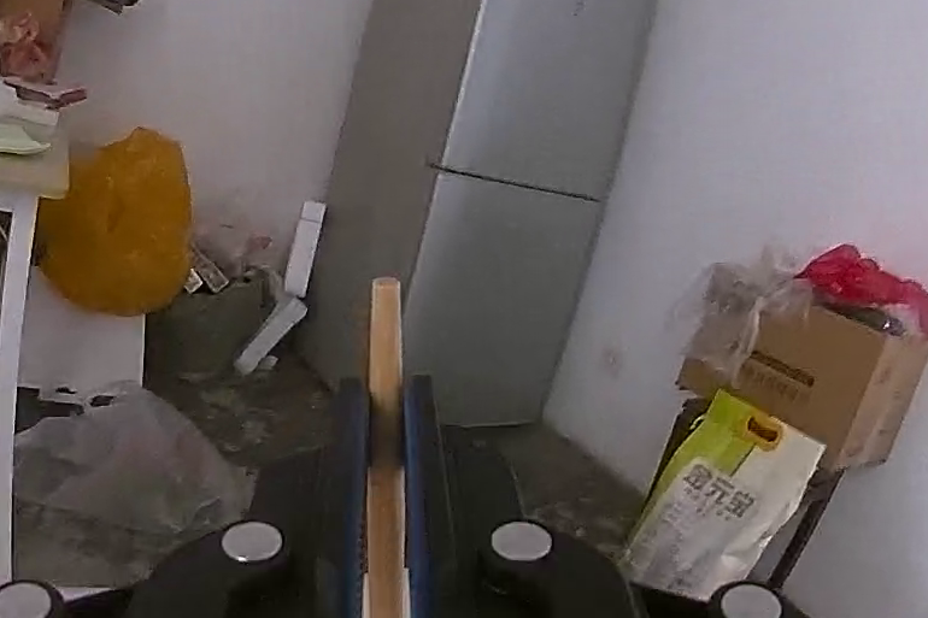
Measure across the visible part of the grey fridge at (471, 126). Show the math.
Physical size ≈ 81.2 cm
Edges: (350, 96), (615, 162)
Size in the image = √((615 - 350)² + (162 - 96)²) = 273 px
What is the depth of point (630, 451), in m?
1.99
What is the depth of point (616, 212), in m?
2.17
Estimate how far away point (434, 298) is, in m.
1.93
